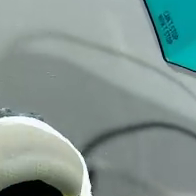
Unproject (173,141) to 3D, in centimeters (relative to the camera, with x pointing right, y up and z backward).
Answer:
(10.0, -5.2, -25.9)

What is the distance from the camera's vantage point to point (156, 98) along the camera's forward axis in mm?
266

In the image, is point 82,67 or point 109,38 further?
point 109,38

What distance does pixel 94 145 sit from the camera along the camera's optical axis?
0.20m

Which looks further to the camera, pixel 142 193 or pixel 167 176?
pixel 167 176

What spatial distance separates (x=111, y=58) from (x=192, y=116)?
0.15 m

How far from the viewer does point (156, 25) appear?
315mm

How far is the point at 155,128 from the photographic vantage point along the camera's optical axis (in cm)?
24.9

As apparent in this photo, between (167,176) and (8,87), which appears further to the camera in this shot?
(167,176)

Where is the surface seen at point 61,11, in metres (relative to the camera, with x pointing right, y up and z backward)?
(-0.039, 0.105, -0.241)

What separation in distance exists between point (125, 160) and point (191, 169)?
120mm

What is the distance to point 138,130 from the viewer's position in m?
0.23

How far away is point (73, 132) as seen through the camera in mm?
195

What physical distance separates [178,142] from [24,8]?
24.9cm

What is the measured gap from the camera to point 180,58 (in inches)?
11.56

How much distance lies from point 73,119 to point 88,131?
0.02 meters

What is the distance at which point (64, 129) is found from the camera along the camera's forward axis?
7.55 inches

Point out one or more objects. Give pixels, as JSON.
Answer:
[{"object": "white heel collar", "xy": [15, 155]}]
